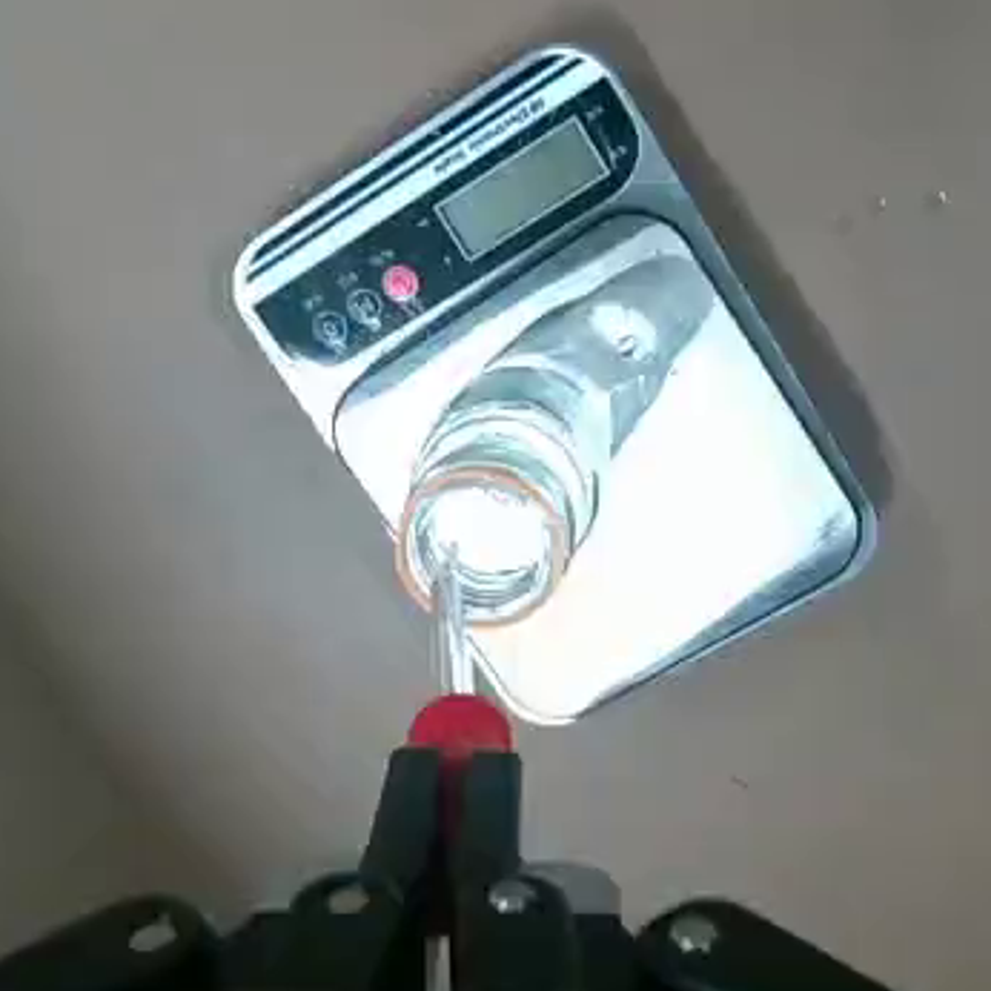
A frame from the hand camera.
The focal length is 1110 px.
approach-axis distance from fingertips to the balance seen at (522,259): 9in.
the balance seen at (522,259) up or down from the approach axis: Up.
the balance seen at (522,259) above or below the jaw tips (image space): Above.
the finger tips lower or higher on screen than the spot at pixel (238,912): Higher.
